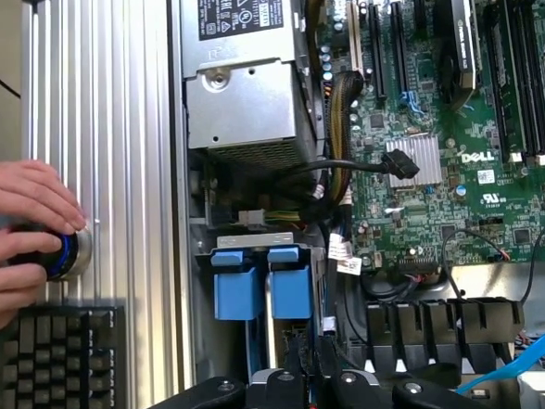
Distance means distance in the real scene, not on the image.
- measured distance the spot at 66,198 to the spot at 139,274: 4.3 inches.
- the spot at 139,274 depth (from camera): 15.5 inches.
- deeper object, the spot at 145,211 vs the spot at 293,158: The spot at 145,211.
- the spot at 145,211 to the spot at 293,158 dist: 8.8 inches.
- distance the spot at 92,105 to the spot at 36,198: 5.2 inches.
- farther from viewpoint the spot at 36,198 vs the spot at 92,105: The spot at 92,105.
